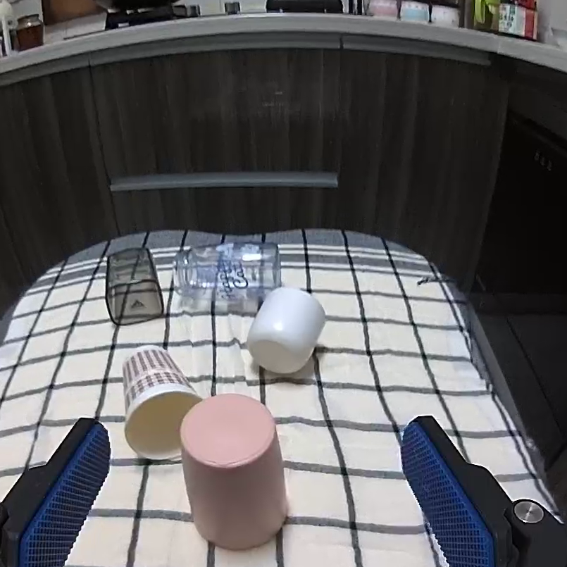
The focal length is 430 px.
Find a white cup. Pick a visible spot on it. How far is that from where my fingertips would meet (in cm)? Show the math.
Where the fingertips would meet: at (258, 426), depth ≈ 12.9 cm
White cup: at (285, 339), depth ≈ 39.5 cm
Forward = object depth - fingertip depth = 39.5 - 12.9 = 26.6 cm
Right of the fingertips ≈ 2.7 cm
Down from the fingertips ≈ -0.7 cm
Distance = sqrt(forward^2 + right^2 + down^2) = sqrt(26.6^2 + 2.7^2 + (-0.7)^2) = 26.7 cm
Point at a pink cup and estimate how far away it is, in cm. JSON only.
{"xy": [234, 470], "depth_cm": 23.2}
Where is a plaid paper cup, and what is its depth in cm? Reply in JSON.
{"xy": [156, 408], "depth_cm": 32.6}
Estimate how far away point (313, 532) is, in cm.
29.1
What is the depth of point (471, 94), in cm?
83.0
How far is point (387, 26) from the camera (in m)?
0.75
